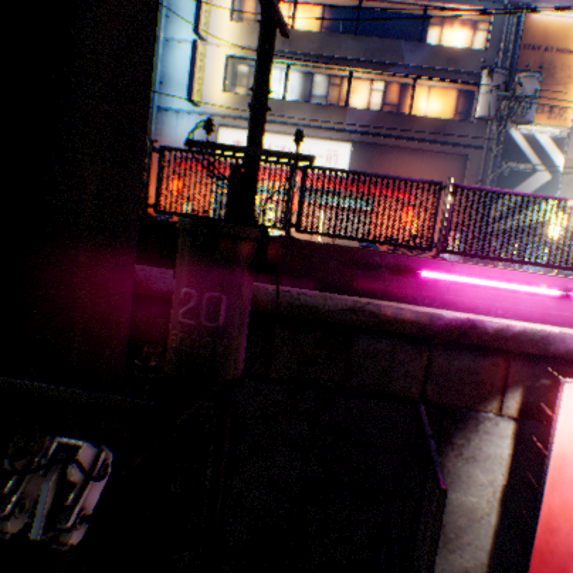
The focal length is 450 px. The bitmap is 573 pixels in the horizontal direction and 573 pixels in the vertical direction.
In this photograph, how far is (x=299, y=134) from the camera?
207 inches

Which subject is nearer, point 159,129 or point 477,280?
point 477,280

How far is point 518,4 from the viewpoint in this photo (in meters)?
17.4

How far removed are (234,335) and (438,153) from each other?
57.4ft

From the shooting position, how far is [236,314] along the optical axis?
471 cm

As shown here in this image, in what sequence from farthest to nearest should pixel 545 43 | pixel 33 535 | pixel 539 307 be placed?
1. pixel 545 43
2. pixel 539 307
3. pixel 33 535

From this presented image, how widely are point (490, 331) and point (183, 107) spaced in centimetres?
1873

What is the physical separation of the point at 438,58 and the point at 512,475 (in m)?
17.7

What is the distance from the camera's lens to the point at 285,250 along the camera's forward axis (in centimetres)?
738

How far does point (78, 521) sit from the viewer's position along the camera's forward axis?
2.38 meters

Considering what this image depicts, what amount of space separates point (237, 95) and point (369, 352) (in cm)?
1699

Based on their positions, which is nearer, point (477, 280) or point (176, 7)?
point (477, 280)

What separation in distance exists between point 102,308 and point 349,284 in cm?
354

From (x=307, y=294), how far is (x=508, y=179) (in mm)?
15490

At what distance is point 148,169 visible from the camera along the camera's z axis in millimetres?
8003

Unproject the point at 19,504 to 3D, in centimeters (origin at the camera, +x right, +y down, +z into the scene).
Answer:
(-131, 108, 244)

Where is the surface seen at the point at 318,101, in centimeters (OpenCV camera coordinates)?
(158, -858, 2089)

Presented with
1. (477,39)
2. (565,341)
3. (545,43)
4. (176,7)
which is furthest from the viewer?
(176,7)

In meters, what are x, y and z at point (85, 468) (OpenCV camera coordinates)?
(-0.93, 0.86, 2.29)

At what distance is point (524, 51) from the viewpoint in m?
17.8

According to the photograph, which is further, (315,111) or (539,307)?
(315,111)

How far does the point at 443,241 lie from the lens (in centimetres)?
733

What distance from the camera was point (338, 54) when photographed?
19503 millimetres
